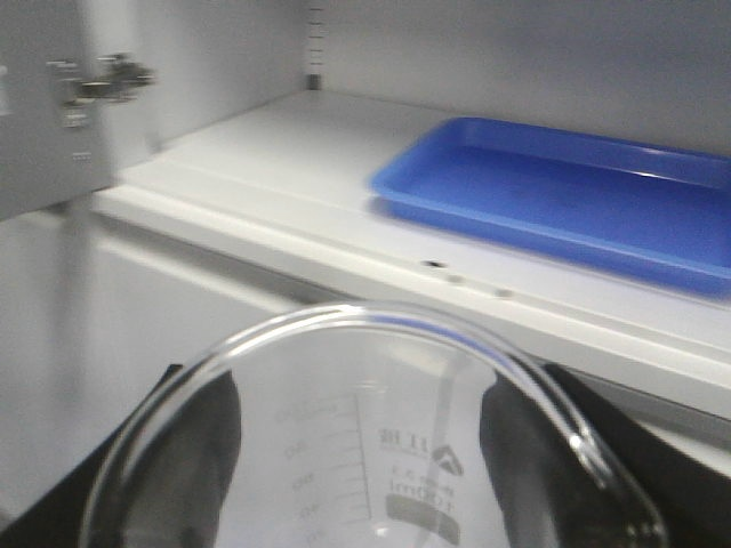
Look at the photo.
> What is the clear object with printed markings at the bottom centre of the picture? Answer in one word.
Beaker
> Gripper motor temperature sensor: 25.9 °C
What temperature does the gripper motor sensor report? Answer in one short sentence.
The gripper motor sensor reports 25.9 °C.
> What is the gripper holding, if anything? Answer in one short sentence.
The gripper is holding a clear beaker.
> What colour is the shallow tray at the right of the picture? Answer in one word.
Blue
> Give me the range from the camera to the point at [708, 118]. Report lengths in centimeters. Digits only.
66.6
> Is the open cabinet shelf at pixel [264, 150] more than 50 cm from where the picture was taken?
yep
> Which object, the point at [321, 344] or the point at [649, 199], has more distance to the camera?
point at [649, 199]
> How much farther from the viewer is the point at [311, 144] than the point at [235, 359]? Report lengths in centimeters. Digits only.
60.8
